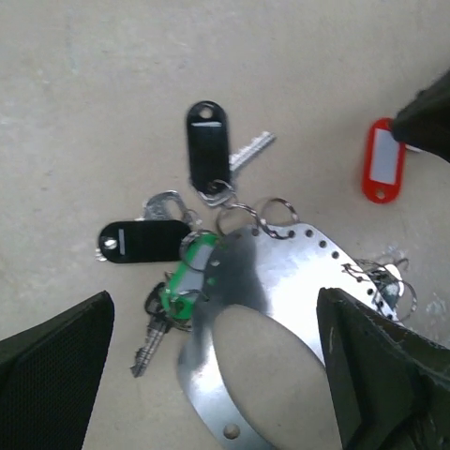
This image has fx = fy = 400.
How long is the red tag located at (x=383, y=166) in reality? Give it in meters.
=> 0.047 meters
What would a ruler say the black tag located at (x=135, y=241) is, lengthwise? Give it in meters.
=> 0.042 meters
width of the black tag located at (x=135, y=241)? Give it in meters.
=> 0.021 meters
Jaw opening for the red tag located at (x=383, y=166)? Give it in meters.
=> 0.022 meters
